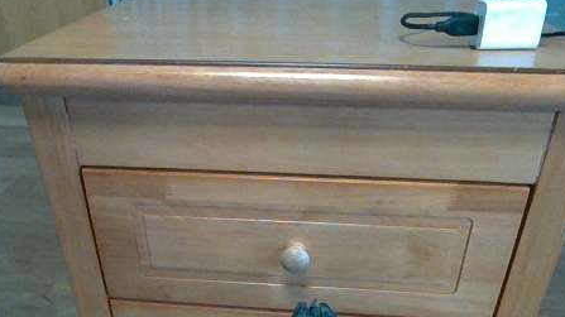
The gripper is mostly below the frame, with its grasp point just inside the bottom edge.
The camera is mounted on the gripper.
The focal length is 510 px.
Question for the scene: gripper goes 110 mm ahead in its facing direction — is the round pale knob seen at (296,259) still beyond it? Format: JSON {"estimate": true}
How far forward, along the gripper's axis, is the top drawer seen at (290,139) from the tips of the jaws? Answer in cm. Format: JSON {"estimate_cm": 28.7}
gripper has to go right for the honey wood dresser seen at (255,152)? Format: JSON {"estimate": false}
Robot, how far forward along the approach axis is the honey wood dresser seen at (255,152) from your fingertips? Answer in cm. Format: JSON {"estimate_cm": 29.1}
